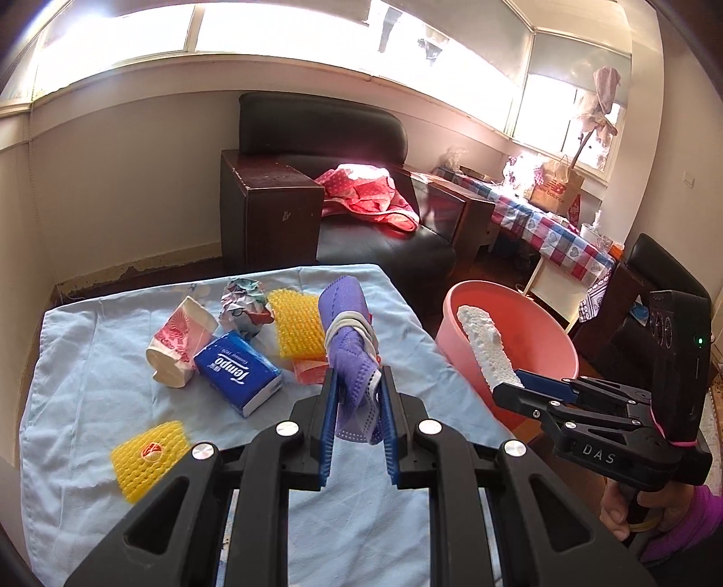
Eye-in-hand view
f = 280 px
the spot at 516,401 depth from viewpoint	15.9 cm
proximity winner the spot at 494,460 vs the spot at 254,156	the spot at 494,460
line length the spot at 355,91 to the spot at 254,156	63.8 cm
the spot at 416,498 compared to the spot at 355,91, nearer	the spot at 416,498
